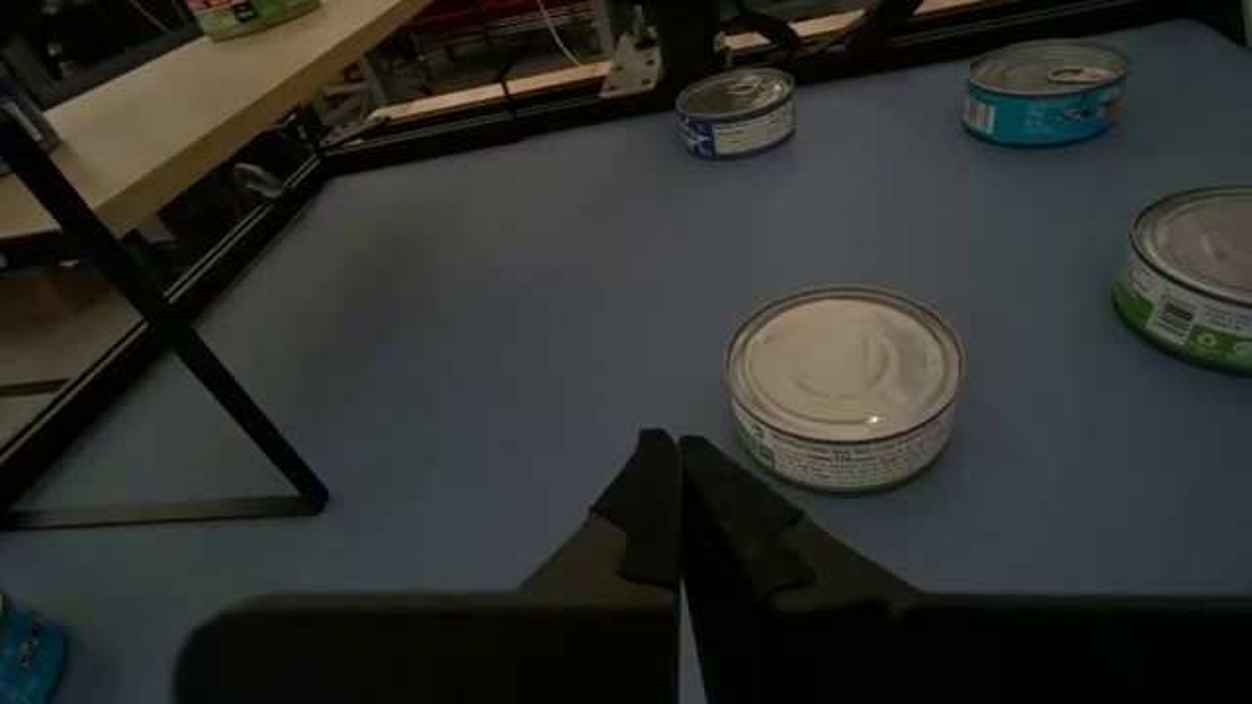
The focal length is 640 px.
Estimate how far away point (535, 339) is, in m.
0.344
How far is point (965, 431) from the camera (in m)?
0.240
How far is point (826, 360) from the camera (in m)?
0.238
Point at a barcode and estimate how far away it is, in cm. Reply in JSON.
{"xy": [981, 114], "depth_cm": 38.7}
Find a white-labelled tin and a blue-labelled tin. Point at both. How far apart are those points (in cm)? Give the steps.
White-labelled tin: at (846, 354), depth ≈ 23.8 cm
Blue-labelled tin: at (1045, 94), depth ≈ 35.8 cm
Difference in the image plane ≈ 21.6 cm
Depth difference = 35.8 - 23.8 = 12.0 cm
Straight-line distance = √(difference in the image plane² + depth difference²) = √(21.6² + 12.0²) = 24.7 cm
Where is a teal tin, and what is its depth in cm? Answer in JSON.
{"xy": [32, 636], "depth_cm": 24.2}
